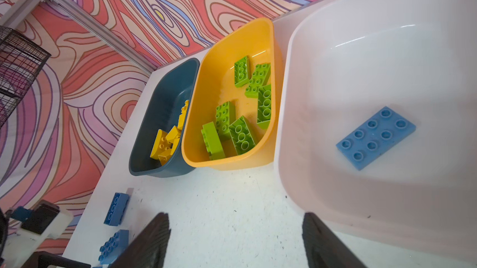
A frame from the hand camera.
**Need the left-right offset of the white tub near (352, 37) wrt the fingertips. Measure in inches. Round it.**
right: 7 inches

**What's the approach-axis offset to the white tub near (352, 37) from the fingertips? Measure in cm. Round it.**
approximately 21 centimeters

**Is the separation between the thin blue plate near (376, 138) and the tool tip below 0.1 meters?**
nope

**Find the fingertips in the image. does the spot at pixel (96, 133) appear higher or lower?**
higher

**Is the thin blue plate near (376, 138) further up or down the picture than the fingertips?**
up

